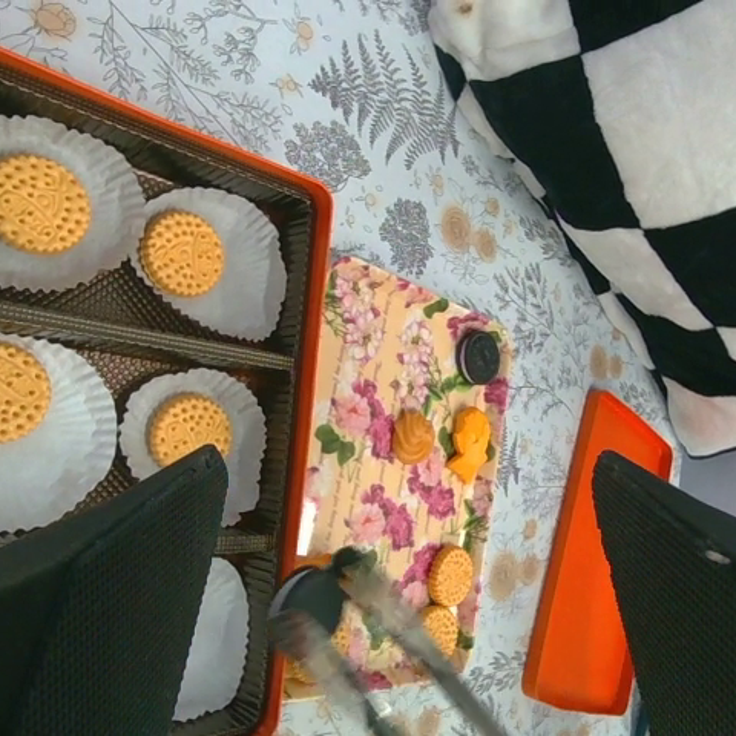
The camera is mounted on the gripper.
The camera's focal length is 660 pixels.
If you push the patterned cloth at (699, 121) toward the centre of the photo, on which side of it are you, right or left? right
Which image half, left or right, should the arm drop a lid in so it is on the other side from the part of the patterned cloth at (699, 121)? left
